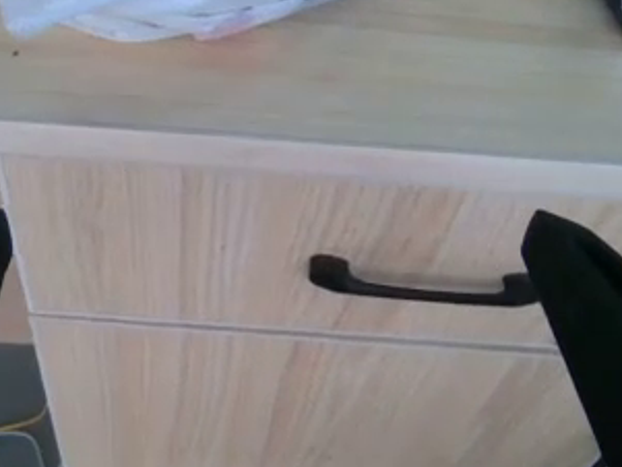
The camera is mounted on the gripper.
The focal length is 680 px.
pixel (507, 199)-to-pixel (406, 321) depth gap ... 0.07 m
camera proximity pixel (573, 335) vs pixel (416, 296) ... Pixel (573, 335)
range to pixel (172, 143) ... 0.29 m
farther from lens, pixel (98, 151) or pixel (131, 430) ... Pixel (131, 430)
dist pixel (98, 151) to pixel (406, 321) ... 0.20 m
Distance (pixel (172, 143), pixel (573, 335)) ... 0.20 m
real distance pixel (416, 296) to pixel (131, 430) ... 0.25 m
